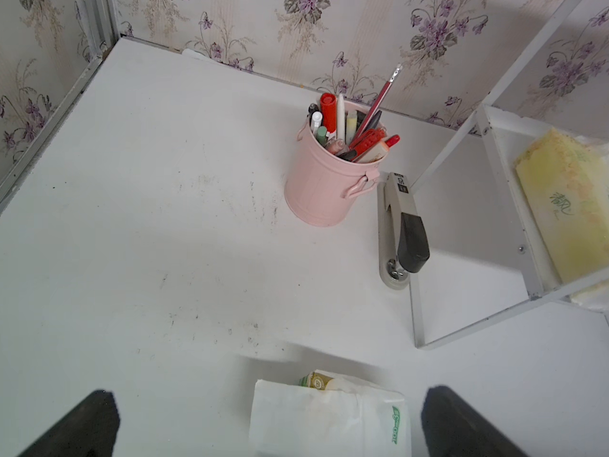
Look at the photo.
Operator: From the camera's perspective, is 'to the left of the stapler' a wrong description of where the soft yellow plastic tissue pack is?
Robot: yes
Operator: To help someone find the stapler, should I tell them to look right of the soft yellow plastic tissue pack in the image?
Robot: no
